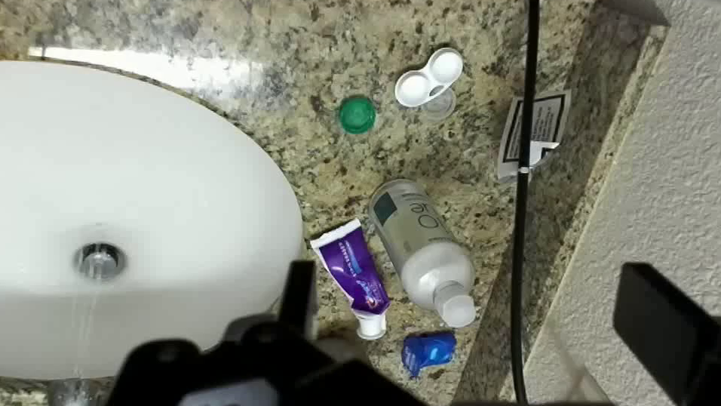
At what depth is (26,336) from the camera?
57.5 cm

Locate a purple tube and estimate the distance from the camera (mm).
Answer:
[354,274], 568 mm

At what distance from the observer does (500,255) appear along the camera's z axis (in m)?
0.634

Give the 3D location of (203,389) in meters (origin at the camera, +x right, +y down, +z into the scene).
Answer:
(-0.030, 0.036, 0.106)

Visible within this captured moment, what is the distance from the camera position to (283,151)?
49.5cm

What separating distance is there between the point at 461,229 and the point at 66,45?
0.401 m

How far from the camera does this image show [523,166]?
448 millimetres

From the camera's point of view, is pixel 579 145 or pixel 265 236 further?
pixel 265 236

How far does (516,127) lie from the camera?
523 mm

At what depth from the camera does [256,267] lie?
0.571 meters

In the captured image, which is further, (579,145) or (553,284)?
(553,284)

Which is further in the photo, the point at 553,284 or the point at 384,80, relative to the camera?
the point at 553,284

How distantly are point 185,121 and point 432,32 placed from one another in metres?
0.222

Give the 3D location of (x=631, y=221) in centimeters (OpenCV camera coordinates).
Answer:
(24.8, 1.7, 50.2)

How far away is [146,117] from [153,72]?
4.4cm

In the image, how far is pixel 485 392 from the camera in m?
0.693

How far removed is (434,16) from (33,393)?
21.11 inches

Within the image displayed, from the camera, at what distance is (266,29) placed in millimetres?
436
